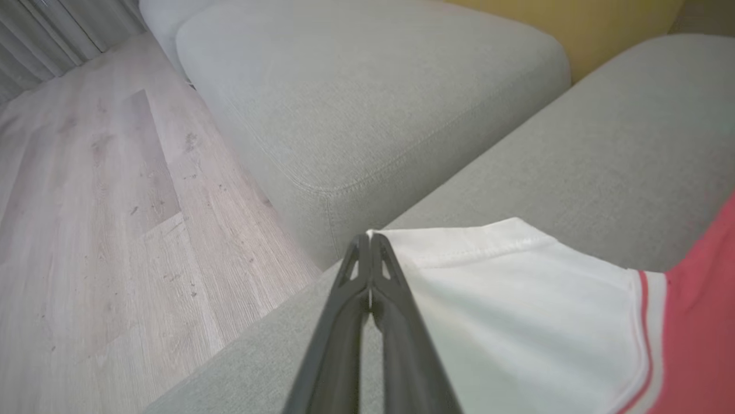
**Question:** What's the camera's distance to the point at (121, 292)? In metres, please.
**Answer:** 0.74

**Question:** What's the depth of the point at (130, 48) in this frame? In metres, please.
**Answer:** 2.16

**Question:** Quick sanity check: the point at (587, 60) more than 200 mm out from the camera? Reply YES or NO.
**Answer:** YES

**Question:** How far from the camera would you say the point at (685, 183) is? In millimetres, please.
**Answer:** 230

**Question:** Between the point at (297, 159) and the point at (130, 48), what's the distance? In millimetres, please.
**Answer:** 2714

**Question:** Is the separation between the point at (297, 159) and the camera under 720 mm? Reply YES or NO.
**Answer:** YES

